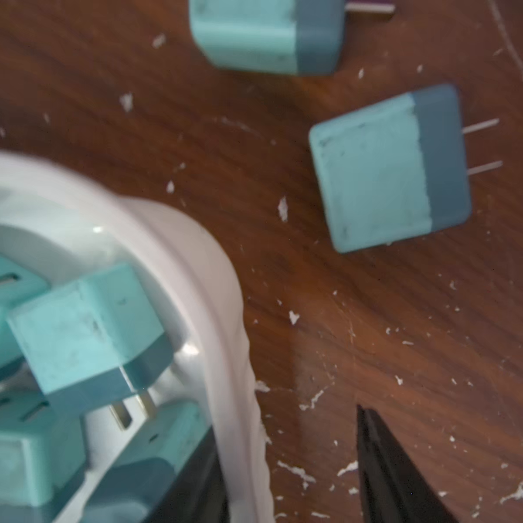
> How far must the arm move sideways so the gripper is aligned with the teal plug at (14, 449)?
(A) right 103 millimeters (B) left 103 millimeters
B
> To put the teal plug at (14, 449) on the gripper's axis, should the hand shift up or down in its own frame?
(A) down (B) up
A
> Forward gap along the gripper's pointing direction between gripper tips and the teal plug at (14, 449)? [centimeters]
0.8 centimeters
